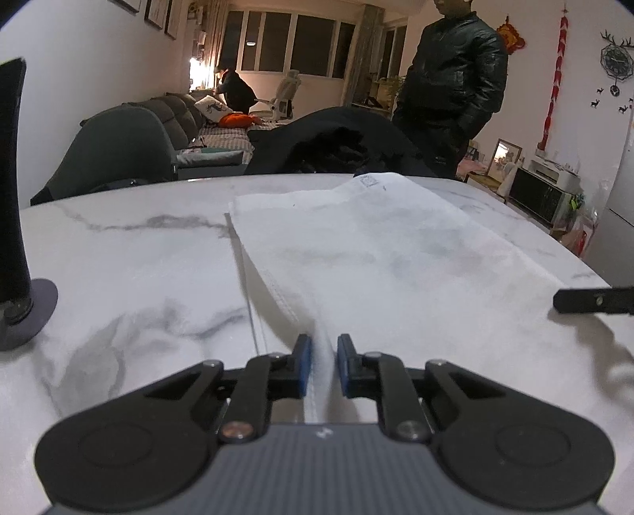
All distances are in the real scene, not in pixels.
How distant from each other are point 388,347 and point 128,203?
13.19 inches

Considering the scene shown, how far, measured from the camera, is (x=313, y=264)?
0.239 meters

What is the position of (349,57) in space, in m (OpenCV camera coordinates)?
(0.396, -3.467, 3.816)

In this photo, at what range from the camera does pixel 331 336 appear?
175 mm

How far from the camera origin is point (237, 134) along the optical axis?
2408mm

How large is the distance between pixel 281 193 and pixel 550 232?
2.104 m

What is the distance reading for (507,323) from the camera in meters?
0.208

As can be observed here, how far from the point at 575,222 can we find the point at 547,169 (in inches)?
17.19

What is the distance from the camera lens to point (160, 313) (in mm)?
176

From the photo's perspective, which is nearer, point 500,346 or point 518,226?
point 500,346

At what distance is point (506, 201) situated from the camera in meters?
1.973

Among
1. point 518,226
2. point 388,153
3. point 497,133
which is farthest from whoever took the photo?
point 497,133

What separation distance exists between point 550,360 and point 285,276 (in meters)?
0.225

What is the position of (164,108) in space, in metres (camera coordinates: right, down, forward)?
(-1.124, -1.150, 1.605)

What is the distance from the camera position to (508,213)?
49.3 centimetres

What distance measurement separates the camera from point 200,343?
0.538 ft

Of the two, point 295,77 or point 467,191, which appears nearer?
point 467,191

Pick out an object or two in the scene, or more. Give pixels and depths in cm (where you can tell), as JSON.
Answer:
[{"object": "dark coat", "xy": [341, 143], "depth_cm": 74.9}, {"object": "black stand", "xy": [16, 222]}, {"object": "white shopping bag", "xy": [377, 246], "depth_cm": 27.7}, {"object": "dark jacket", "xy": [456, 87], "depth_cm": 94.4}]
